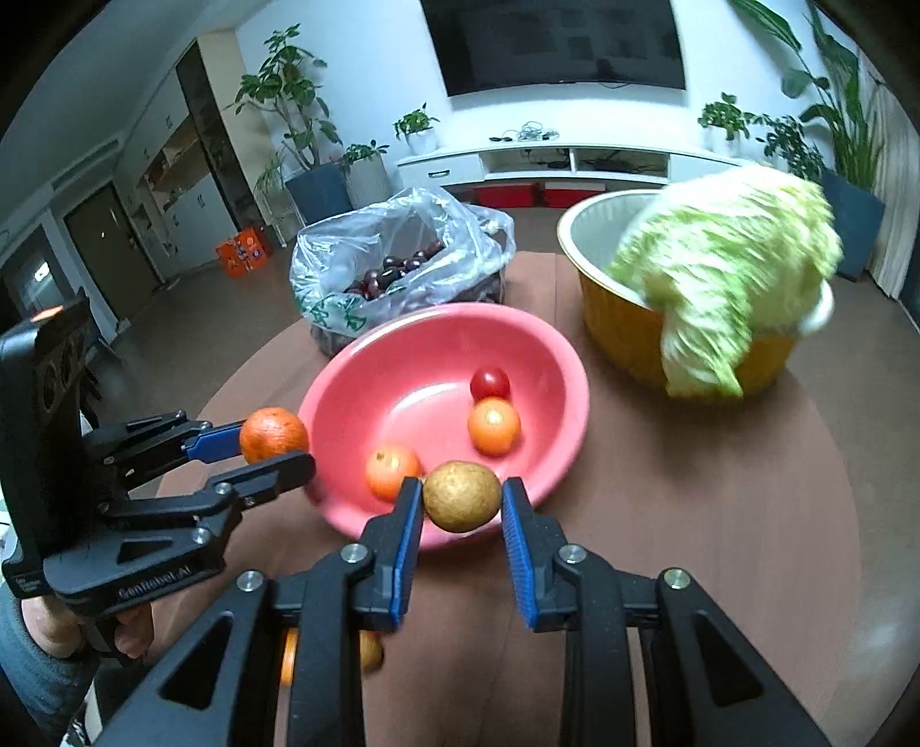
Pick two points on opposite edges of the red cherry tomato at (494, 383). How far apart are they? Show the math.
True size ~ 3.0 cm
Edges: (469, 387), (509, 382)
Size in pixels = sqrt((509 - 469)**2 + (387 - 382)**2) = 40 px
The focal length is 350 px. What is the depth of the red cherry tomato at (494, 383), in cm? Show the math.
Distance = focal length * true size / size in pixels = 350 * 3.0 / 40 = 26.2 cm
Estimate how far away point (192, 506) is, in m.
0.10
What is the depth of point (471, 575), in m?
0.19
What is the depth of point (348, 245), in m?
0.36
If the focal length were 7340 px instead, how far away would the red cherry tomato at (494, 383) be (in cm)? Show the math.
Distance = focal length * true size / size in pixels = 7340 * 3.0 / 40 = 550.5 cm
